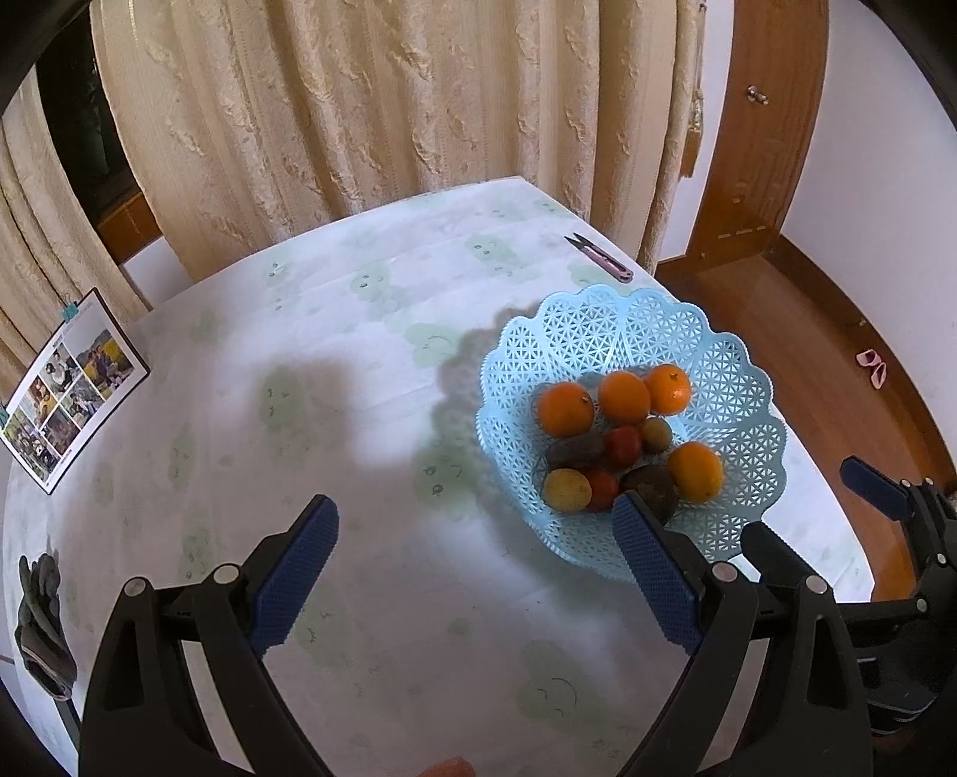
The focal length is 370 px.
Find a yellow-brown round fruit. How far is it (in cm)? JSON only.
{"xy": [566, 492], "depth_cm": 19.9}
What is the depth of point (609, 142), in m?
0.681
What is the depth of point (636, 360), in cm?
27.6
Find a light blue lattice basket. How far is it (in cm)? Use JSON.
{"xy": [583, 335], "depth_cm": 27.5}
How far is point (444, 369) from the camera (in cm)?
29.8
